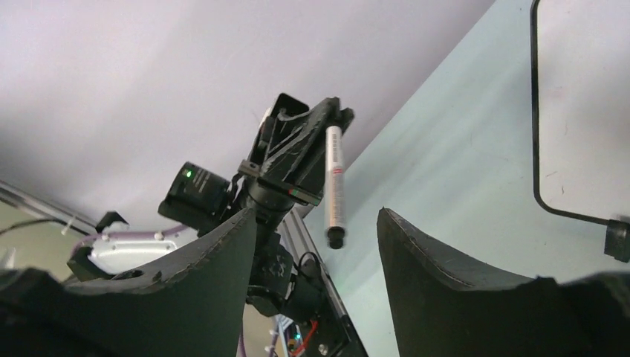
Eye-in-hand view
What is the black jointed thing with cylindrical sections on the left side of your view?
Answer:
It's a robot arm.
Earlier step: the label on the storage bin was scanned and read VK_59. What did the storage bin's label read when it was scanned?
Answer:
The storage bin's label read VK_59.
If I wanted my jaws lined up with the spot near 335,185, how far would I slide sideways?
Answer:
right 1.1 centimetres
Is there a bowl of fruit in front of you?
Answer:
No, there's no bowl of fruit in view.
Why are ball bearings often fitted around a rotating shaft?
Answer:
They reduce friction so the shaft can turn smoothly while being supported.
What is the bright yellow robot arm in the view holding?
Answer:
The robot arm in view is black, not bright yellow, and there is a slim white and dark object at its gripper.
